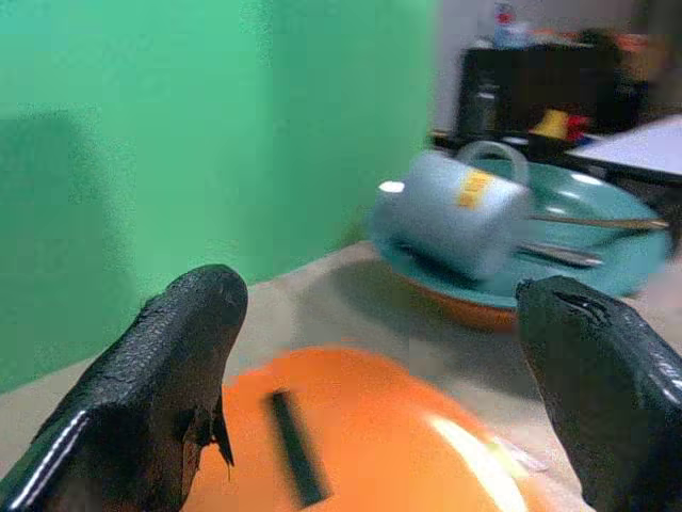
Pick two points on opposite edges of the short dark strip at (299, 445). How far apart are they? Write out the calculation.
Real size ≈ 1.4 cm
Endpoints: (284, 452), (308, 442)
Size in pixels = √((308 - 284)² + (452 - 442)²) = 26 px
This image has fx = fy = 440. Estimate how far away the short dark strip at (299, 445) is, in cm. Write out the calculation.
Depth = focal length × real size / size in pixels = 440 × 1.4 / 26 = 23.7 cm
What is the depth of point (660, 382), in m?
0.061
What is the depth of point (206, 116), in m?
0.344
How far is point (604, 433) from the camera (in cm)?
7.0
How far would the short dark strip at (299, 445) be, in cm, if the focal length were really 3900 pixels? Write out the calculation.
Depth = focal length × real size / size in pixels = 3900 × 1.4 / 26 = 210.0 cm
